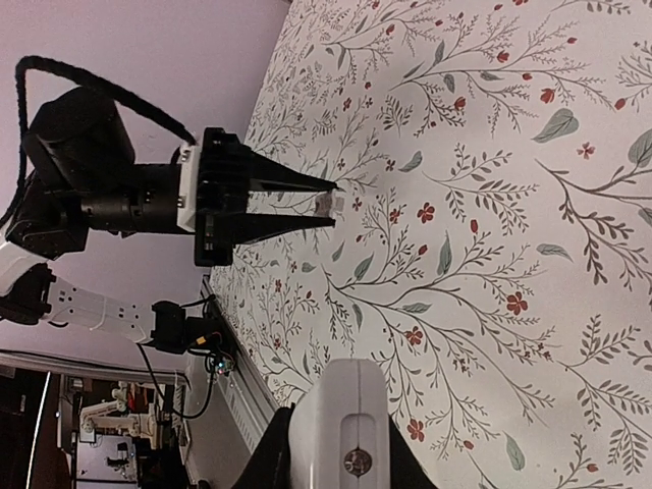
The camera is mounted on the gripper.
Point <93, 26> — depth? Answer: Estimated at 0.528 meters.
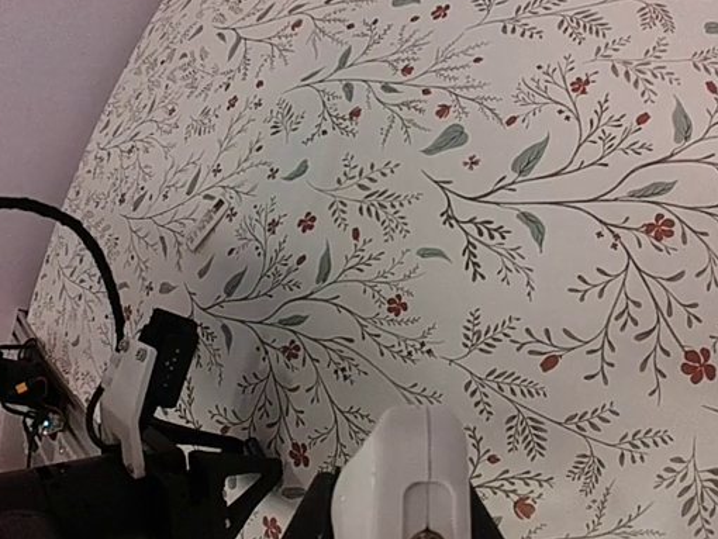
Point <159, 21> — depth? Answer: Estimated at 0.686 meters.
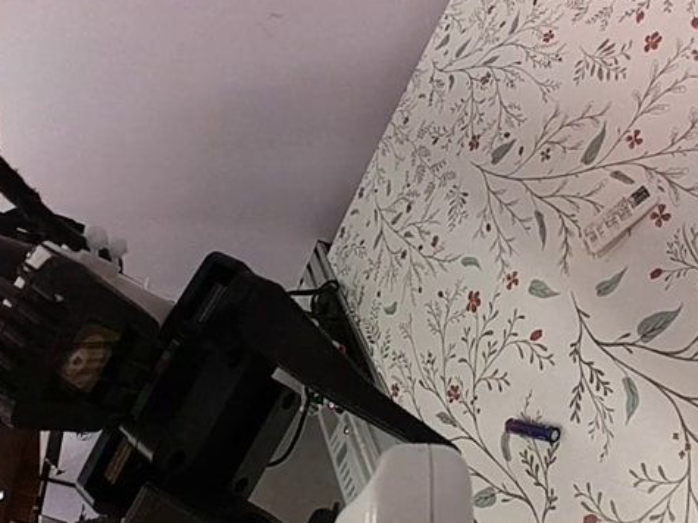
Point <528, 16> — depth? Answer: Estimated at 0.438 meters.
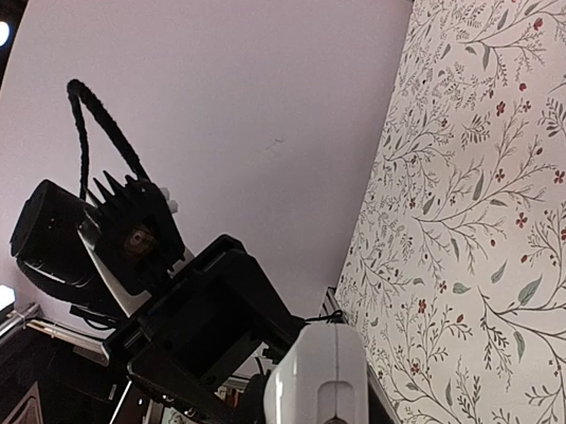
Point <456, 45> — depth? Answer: Estimated at 0.455 meters.
